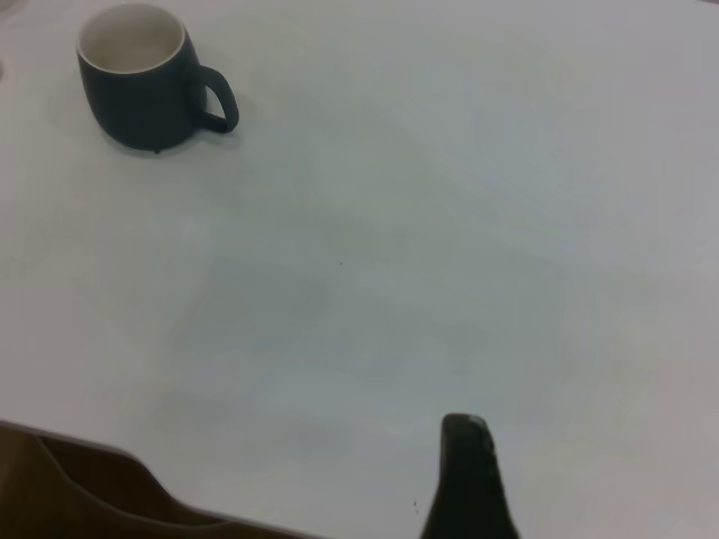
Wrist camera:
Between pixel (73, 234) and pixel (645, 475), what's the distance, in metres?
Approximately 0.451 metres
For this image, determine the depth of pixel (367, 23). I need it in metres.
Approximately 0.663 metres
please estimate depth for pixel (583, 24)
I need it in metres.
Approximately 0.669 metres
